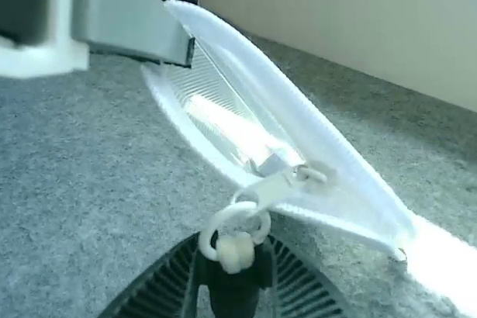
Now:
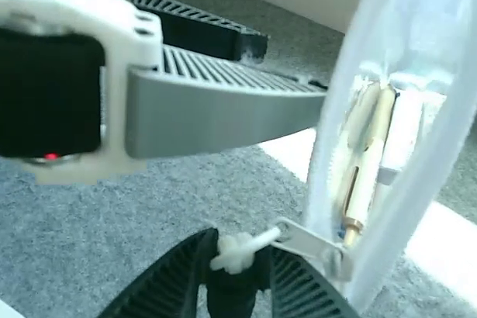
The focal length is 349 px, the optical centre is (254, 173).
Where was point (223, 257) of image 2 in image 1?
moved
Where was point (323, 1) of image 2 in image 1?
[342, 40]
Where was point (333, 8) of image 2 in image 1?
[353, 46]
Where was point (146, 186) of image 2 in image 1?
[154, 235]
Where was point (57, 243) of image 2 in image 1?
[52, 302]
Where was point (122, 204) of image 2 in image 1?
[127, 256]
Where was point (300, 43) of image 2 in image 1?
[320, 81]
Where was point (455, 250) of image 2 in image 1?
out of view
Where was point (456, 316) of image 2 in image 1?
out of view
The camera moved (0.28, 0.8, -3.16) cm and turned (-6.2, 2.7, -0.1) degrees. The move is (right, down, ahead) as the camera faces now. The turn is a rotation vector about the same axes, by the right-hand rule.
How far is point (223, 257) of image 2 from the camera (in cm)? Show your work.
Same point in image 1: it moved, so can't triangulate
Depth ≈ 11.5 cm
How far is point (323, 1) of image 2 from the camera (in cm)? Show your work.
Same point in image 1: (342, 40)
Lens distortion: small
Corrected for the turn = (342, 40) rotated by (6.2, -2.7, 0.1) degrees = (329, -3)
Shift in x = 329 - 323 = 6 px, too small to triangulate
Depth ≈ 51.6 cm
